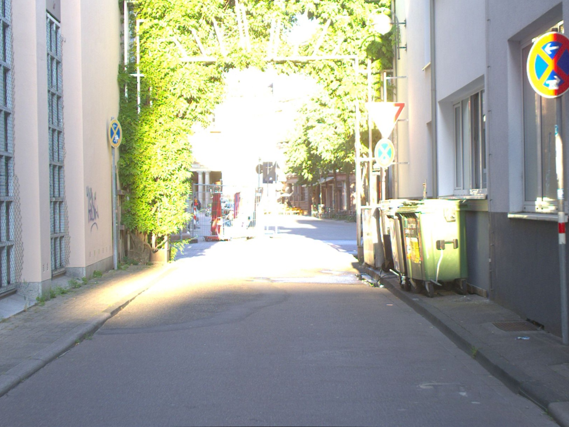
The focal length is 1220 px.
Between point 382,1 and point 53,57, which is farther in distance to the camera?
point 382,1

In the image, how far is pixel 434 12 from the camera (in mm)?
22429

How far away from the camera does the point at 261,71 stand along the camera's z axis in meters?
27.2

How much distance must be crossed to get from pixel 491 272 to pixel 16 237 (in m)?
6.45

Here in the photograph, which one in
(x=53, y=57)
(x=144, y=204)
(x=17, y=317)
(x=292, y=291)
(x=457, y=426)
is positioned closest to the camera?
(x=457, y=426)

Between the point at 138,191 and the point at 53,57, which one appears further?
the point at 138,191

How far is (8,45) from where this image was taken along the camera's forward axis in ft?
53.2

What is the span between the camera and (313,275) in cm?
2436

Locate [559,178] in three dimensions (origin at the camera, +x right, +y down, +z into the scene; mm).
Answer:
(2953, -376, 13105)

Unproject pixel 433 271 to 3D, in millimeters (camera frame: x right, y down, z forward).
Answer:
(2089, 810, 17095)

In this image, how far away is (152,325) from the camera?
14747 mm

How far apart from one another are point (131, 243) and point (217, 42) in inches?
197

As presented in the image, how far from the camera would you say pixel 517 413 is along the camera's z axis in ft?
28.8

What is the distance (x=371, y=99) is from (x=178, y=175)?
466 centimetres

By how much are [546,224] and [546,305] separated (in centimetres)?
85

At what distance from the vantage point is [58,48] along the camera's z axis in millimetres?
17685

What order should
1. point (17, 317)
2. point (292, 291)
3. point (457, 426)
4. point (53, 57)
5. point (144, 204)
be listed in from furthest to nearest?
point (144, 204) → point (292, 291) → point (53, 57) → point (17, 317) → point (457, 426)

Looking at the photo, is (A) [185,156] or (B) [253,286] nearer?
(B) [253,286]

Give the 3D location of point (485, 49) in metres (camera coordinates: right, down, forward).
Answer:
(2.76, -2.24, 16.82)

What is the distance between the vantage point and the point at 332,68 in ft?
91.3

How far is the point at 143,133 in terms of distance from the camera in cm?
2718

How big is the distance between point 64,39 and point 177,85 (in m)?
6.84

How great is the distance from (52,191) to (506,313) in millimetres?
6694
